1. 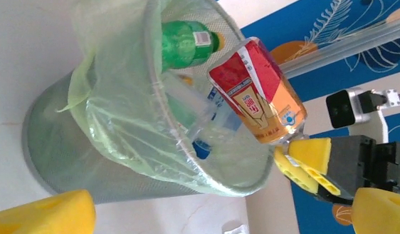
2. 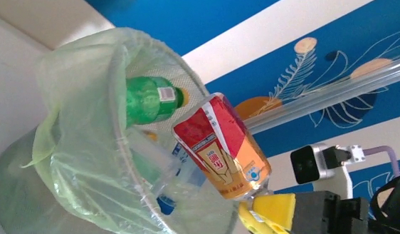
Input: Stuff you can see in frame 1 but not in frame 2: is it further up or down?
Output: down
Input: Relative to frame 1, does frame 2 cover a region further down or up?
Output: up
